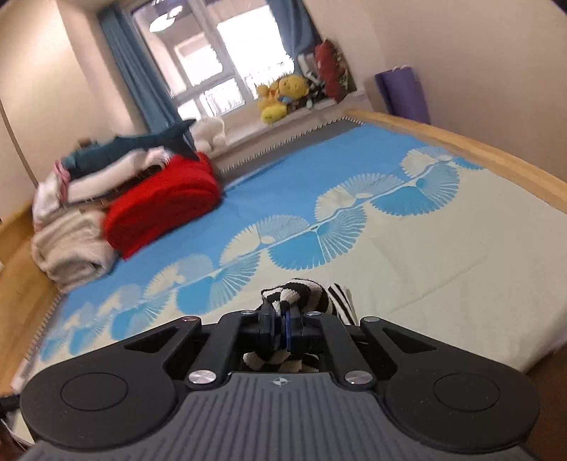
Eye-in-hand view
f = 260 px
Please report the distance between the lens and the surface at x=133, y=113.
167 cm.
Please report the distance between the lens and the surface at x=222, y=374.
6 cm.
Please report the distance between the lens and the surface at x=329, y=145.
113 cm.
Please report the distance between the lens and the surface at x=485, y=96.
70 cm.
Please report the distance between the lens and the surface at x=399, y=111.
119 cm.
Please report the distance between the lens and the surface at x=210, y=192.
109 cm.
